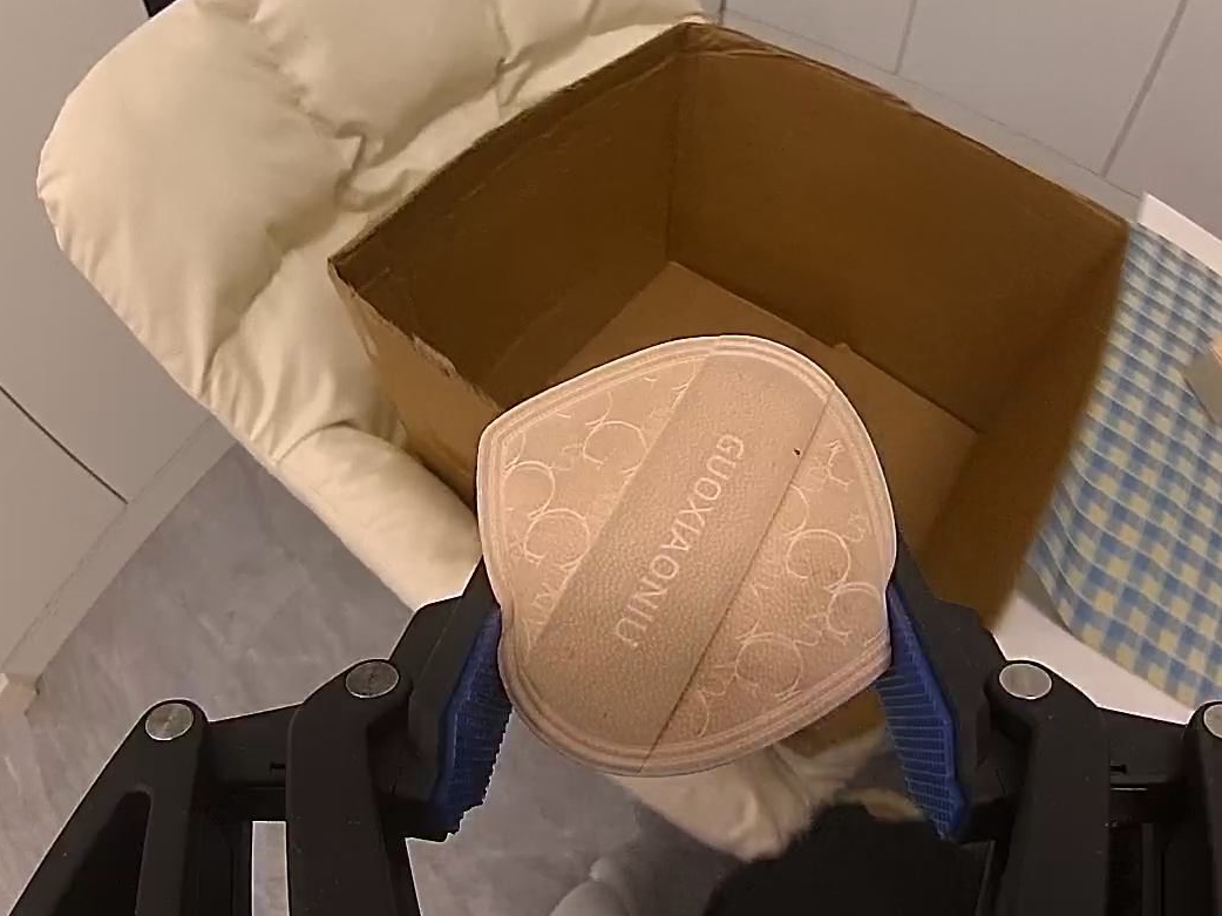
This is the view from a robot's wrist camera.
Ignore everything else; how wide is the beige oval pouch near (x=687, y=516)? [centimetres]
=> That'd be about 6.1 cm.
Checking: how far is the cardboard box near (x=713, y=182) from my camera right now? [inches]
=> Estimated at 20.2 in.
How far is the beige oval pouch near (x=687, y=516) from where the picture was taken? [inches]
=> Depth: 4.2 in.
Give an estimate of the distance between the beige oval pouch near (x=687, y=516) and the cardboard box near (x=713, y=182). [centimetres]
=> Estimated: 43.3 cm.
